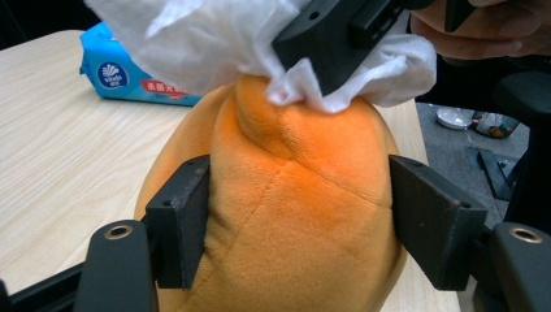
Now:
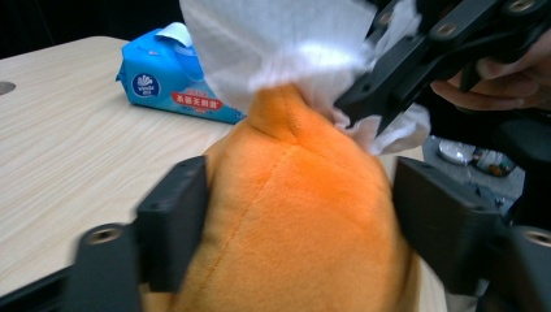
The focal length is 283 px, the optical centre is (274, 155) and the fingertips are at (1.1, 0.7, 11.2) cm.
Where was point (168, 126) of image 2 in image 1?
[142, 118]
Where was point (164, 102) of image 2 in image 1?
[135, 91]
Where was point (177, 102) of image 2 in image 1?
[148, 90]
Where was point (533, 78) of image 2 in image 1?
[532, 12]
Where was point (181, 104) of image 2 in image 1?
[153, 92]
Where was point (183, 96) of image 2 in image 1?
[155, 83]
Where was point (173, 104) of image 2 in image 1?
[145, 93]
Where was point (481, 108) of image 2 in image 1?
[472, 57]
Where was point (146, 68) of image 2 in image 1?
[109, 56]
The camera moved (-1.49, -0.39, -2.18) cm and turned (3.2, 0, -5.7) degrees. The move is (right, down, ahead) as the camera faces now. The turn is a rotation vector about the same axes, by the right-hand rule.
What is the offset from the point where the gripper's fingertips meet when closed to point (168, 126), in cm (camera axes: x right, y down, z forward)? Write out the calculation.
In image 1: (142, 118)
Lens distortion: small
With the camera's turn undone = (142, 118) rotated by (-3.2, 0, 5.7) degrees = (146, 121)
Disparity in x = 146 − 168 = -22 px
Pixels from centre = 146 − 274 = -128 px
Depth = (focal length × move right − pixels from centre × move ahead) ÷ disparity = (283 × (-1.49) − (-128) × (-2.18)) ÷ (-22) = (-421.67 − 279.04) ÷ (-22) = -700.71 ÷ (-22) = 31.9 cm
Right of the camera = (x − centre x) × depth ÷ focal length = (168 − 274) × 31.9 ÷ 283 = -11.9 cm
Down from the camera = (y − centre y) × depth ÷ focal length = (126 − 155) × 31.9 ÷ 283 = -3.3 cm
From the fingertips = (right, down, depth) − fingertips = (-11.9, -3.3, 31.9) − (1.1, 0.7, 11.2) = (-13.0, -4.0, 20.7) cm
Between the fingers? no
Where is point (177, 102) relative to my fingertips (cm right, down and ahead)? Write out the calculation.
In image 1: (148, 90)
Lens distortion: small
With the camera's turn undone = (148, 90) rotated by (-3.2, 0, 5.7) degrees = (156, 94)
Disparity in x = 156 − 177 = -21 px
Pixels from centre = 156 − 274 = -118 px
Depth = (focal length × move right − pixels from centre × move ahead) ÷ disparity = (283 × (-1.49) − (-118) × (-2.18)) ÷ (-21) = (-421.67 − 257.24) ÷ (-21) = -678.91 ÷ (-21) = 32.3 cm
Right of the camera ≈ -11.1 cm
Down from the camera ≈ -6.2 cm
From the fingertips = (right, down, depth) − fingertips = (-11.1, -6.2, 32.3) − (1.1, 0.7, 11.2) = (-12.2, -6.9, 21.1) cm
Between the fingers? no
